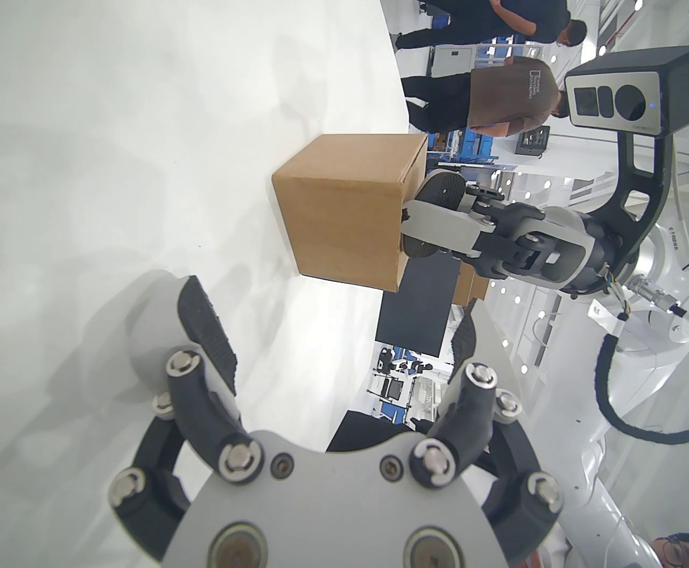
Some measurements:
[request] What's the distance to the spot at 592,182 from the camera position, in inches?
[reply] I'd estimate 264.7 in.
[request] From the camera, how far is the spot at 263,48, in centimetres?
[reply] Looks like 12.9 cm.
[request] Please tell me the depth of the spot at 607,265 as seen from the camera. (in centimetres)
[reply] That's 16.1 cm.
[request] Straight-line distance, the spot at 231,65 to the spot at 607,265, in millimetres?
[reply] It comes to 253 mm.
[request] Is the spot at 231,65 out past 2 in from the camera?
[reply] yes
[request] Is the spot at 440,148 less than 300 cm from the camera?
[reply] no
